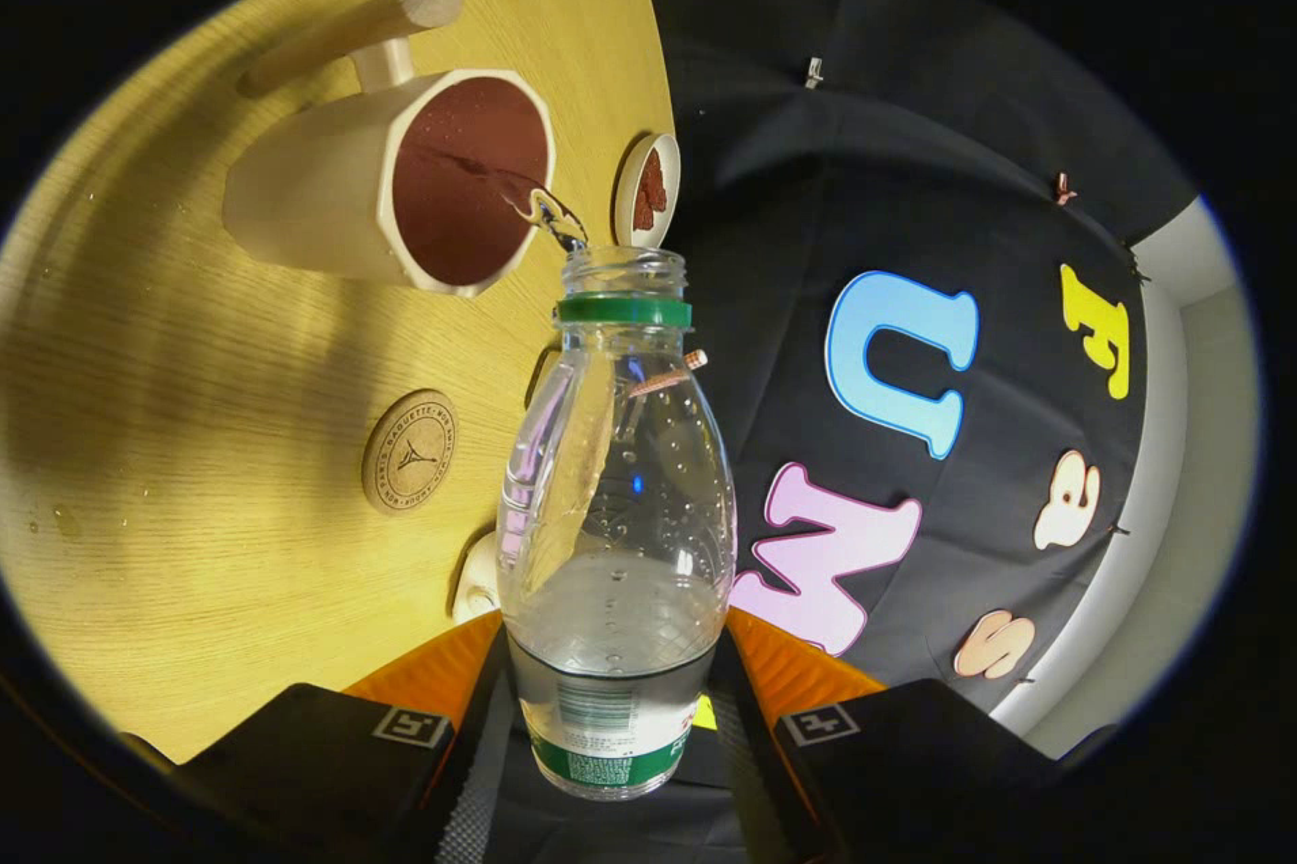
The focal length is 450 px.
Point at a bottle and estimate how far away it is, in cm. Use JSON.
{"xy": [614, 511], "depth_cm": 9.2}
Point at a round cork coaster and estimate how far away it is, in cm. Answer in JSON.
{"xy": [409, 450], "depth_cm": 26.6}
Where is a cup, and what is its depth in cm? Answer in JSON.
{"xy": [349, 205], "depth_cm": 8.5}
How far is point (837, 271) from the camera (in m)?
0.66
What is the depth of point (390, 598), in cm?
26.0
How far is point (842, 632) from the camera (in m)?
0.61
